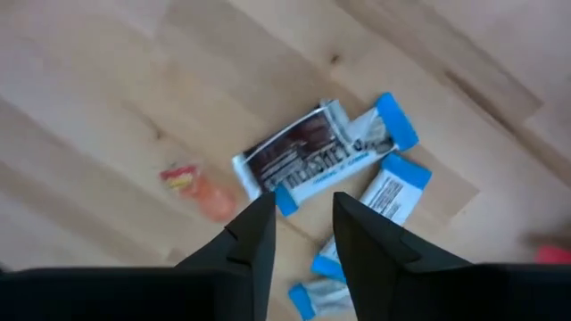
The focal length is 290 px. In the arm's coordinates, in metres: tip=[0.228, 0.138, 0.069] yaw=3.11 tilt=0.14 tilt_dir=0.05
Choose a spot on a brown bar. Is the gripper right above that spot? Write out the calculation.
Brown bar: at (299, 159)
Where the gripper would land: (319, 151)
Offset right in the picture ≈ -0.011 m
Offset up in the picture ≈ -0.005 m
Picture right, in the arm's axes = (cos(yaw), sin(yaw)) = (cos(3.11), sin(3.11)) = (-1.000, 0.032)
Picture up, in the arm's axes = (-sin(yaw), cos(yaw)) = (-0.032, -1.000)
Move = offset right · picture right + offset up · picture up = -0.011 · (-1.000, 0.032) + (-0.005) · (-0.032, -1.000) = (0.011, 0.005) m
Goal = tip + move = (0.228, 0.138) + (0.011, 0.005) = (0.239, 0.143) m
Distance to move = √(0.011² + 0.005²) = 0.012 m
Lined up (within 0.02 m)? 0.012 < 0.02, so yes
